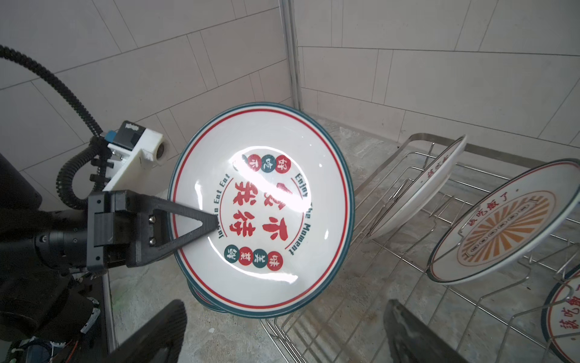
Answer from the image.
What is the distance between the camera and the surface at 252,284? roughly 21.1 cm
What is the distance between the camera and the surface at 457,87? roughly 42.5 cm
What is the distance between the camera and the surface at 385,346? roughly 26.3 cm
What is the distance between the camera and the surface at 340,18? roughly 53.8 cm
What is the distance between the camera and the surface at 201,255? roughly 22.5 cm
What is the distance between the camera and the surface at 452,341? roughly 25.5 cm
